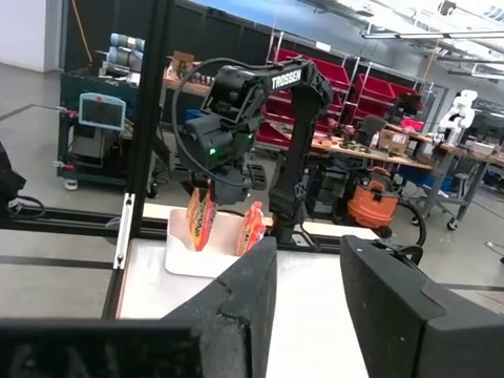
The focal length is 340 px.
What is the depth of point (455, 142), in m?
3.515
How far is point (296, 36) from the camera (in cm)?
449.7
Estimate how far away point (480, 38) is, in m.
4.790
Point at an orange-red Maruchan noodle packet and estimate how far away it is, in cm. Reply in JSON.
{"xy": [202, 209], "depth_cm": 63.7}
